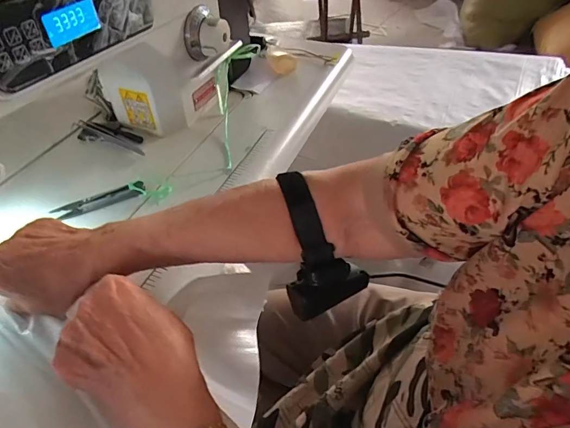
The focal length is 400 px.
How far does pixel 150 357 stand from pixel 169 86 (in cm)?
34.3

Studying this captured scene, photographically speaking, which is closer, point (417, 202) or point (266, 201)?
point (417, 202)

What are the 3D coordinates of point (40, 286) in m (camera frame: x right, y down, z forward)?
(-0.184, 0.055, 0.301)

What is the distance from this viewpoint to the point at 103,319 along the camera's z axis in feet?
0.851

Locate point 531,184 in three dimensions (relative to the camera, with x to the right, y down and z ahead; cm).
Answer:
(13.7, -1.6, 22.4)

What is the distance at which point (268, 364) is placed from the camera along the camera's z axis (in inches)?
23.98

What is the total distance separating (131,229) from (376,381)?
0.282 metres

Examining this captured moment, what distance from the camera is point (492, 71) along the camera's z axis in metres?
0.856

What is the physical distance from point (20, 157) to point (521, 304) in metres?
0.538

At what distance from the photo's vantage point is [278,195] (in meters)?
0.317

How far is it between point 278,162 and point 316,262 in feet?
0.695

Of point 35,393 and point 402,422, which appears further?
point 402,422

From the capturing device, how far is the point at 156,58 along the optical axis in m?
0.446

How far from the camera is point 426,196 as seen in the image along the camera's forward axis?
271 millimetres

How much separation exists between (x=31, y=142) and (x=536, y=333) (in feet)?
1.831

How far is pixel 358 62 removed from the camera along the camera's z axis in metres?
0.963

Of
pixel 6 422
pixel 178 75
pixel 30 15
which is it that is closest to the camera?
pixel 6 422

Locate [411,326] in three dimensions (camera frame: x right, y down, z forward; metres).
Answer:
(0.135, 0.120, 0.427)

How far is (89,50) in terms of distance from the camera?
36.3cm

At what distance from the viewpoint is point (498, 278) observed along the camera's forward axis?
26.9 centimetres

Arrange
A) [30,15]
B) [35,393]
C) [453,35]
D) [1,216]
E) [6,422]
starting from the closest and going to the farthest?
[6,422], [35,393], [30,15], [1,216], [453,35]

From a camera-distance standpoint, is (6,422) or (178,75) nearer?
(6,422)

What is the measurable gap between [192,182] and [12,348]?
229 millimetres
